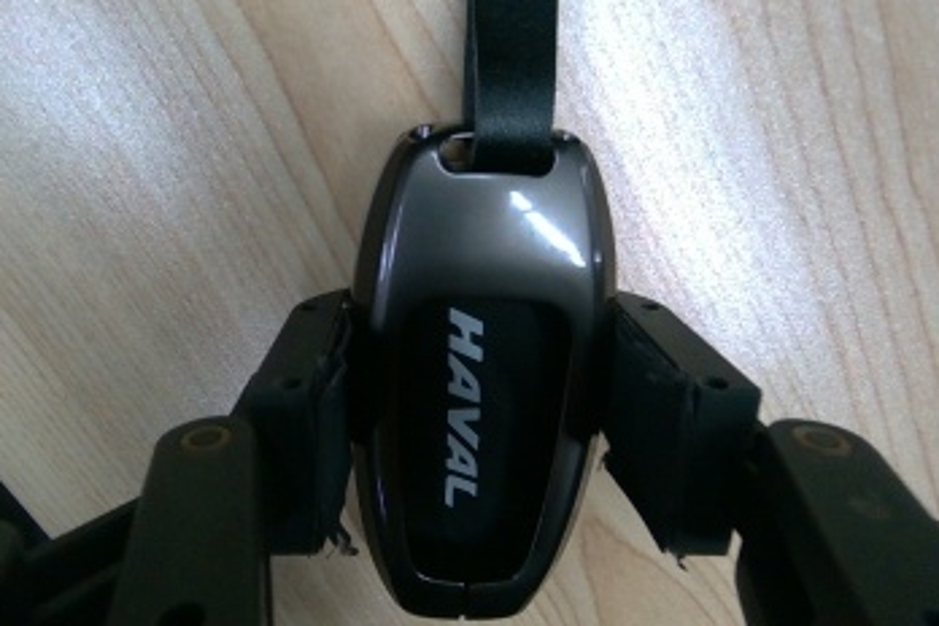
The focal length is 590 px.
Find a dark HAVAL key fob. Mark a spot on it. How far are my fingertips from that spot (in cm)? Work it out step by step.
Where the fingertips would meet: at (469, 336), depth ≈ 11.2 cm
Dark HAVAL key fob: at (484, 265), depth ≈ 7.5 cm
Ahead = object depth - fingertip depth = 7.5 - 11.2 = -3.7 cm
Right of the fingertips ≈ -0.1 cm
Down from the fingertips ≈ -1.1 cm
Straight-line distance = √(ahead² + right² + down²) = √((-3.7)² + (-0.1)² + (-1.1)²) = 3.9 cm
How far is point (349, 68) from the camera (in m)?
0.095
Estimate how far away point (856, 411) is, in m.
0.114
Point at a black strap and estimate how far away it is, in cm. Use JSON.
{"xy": [524, 93], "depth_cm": 7.3}
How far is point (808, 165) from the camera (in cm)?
9.9
